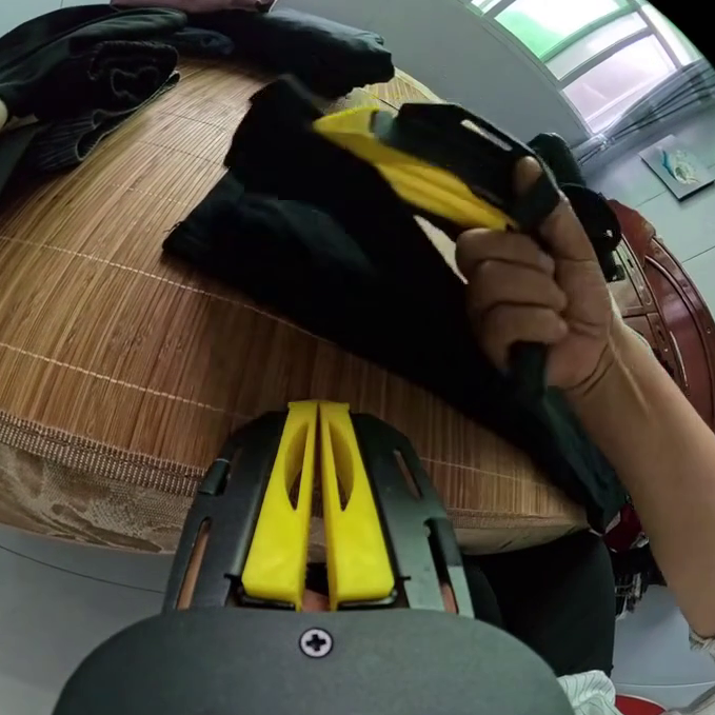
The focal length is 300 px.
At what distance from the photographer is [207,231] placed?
18.2cm

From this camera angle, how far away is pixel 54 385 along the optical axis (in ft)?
0.345

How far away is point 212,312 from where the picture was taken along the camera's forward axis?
0.578 feet

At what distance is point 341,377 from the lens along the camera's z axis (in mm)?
212

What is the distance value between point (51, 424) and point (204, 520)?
12.3 centimetres

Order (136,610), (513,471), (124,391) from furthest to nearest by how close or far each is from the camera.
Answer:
(136,610)
(513,471)
(124,391)

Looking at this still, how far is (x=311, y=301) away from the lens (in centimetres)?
21.1

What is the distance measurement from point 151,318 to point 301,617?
0.578 ft

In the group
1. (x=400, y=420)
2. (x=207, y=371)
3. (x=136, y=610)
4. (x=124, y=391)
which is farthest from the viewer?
(x=136, y=610)

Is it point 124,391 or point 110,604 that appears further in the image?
point 110,604

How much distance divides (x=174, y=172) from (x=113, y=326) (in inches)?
6.36

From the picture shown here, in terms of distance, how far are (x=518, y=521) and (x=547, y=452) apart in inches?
4.06

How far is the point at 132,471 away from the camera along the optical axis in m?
0.115

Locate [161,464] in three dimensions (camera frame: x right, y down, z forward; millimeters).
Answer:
(-101, 53, 124)

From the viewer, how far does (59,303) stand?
0.396 ft

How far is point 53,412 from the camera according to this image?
0.100 metres

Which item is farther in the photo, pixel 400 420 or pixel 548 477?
pixel 548 477

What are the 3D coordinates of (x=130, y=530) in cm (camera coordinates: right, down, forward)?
(-14.1, 10.3, 12.8)

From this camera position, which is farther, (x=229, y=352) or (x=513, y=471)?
(x=513, y=471)

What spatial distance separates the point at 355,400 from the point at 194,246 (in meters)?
0.155

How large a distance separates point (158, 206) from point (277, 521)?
0.782ft

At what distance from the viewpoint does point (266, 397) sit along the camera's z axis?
0.571 ft

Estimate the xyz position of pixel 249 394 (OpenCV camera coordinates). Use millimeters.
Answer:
(-64, 21, 169)
